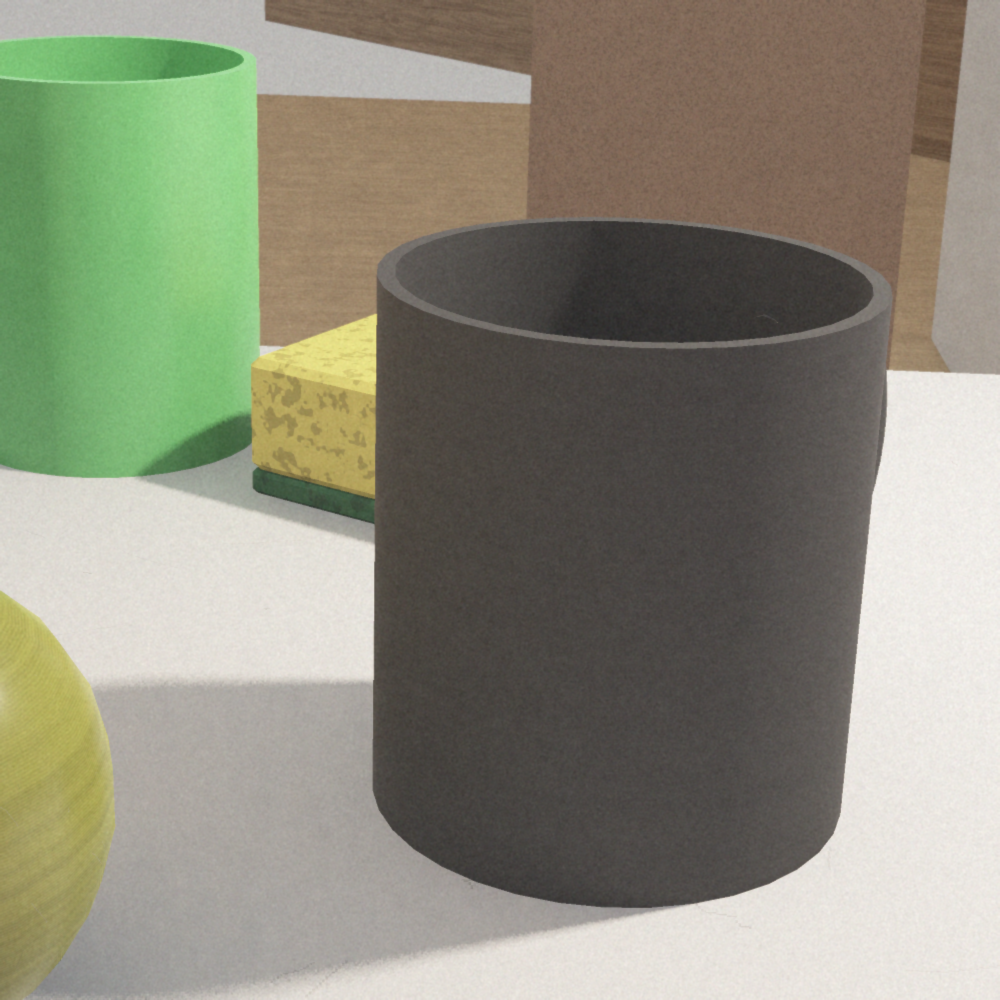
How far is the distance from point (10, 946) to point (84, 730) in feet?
0.10

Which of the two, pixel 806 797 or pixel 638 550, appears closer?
pixel 638 550

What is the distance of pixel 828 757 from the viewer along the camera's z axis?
0.34m

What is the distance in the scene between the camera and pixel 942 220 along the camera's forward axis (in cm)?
370.3

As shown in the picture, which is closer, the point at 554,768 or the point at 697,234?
the point at 554,768

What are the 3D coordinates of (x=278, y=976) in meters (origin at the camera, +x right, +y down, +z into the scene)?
(-0.034, 0.073, 0.312)

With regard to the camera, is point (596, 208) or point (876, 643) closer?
point (876, 643)

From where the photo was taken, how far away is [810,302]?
0.36m

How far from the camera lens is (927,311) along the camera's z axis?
311.3 cm

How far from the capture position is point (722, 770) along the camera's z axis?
328 millimetres

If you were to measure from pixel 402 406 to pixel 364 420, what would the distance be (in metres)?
0.15

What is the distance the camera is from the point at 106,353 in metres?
0.50

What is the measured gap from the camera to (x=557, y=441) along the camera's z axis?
30.7 cm

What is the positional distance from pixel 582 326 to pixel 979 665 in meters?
0.12

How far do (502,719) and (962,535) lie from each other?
7.96 inches

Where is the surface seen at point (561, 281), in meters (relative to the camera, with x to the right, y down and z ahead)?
(0.011, -0.040, 0.379)

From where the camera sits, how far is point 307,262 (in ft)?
10.76
